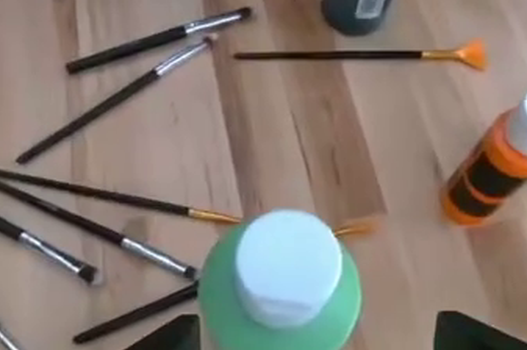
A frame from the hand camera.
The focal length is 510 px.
Is the white cap at (277, 300) inside 4.3 cm of the manipulator's finger tips? Return a boolean. Answer: True
